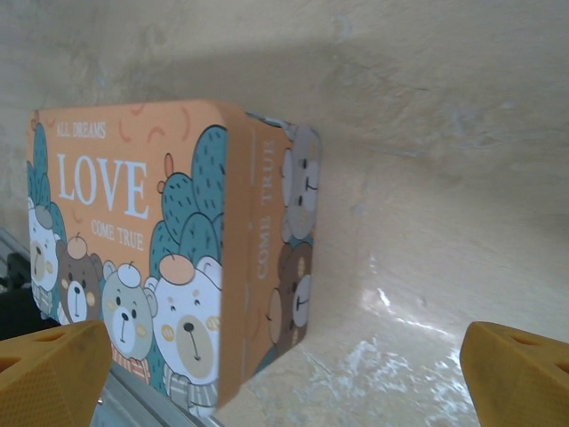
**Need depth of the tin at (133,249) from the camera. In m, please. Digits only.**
0.160

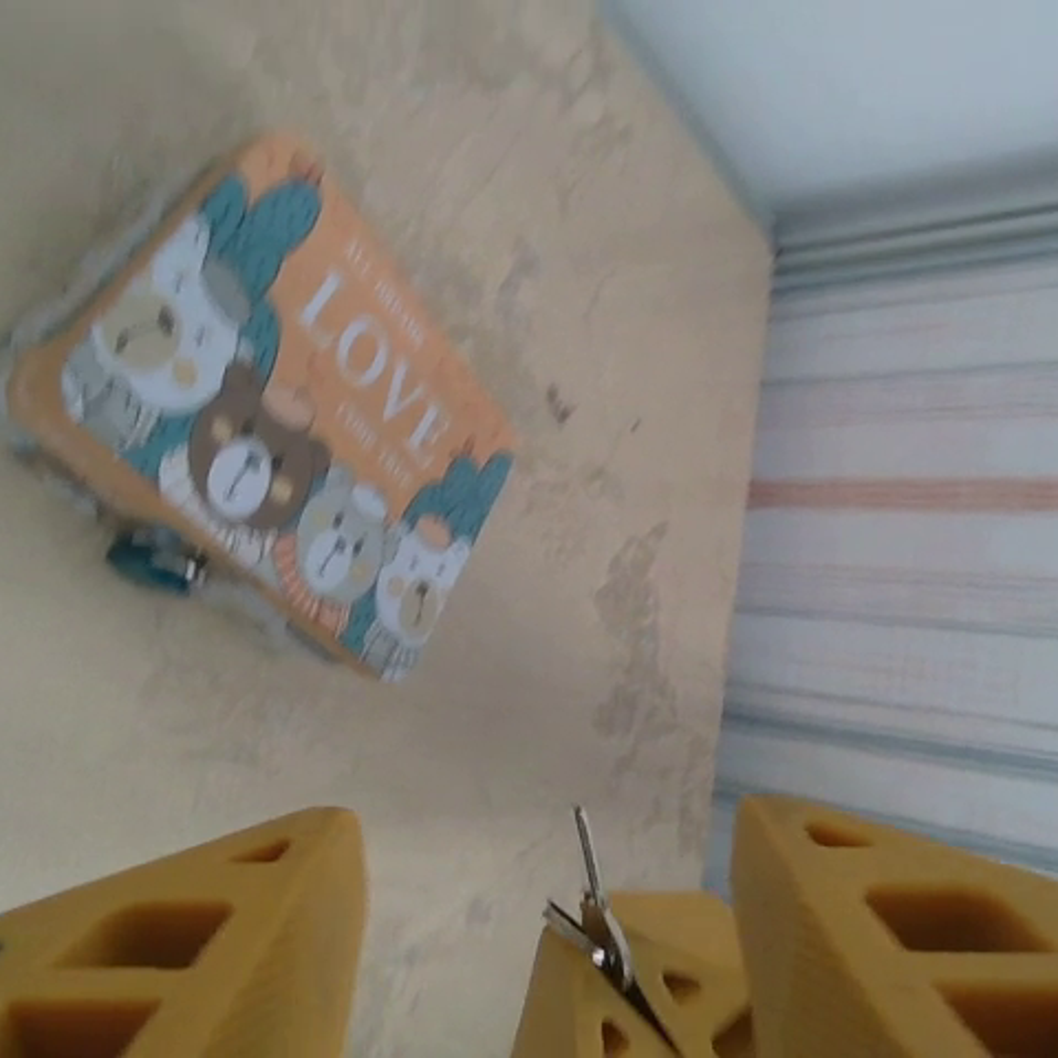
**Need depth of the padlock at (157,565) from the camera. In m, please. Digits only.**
0.304

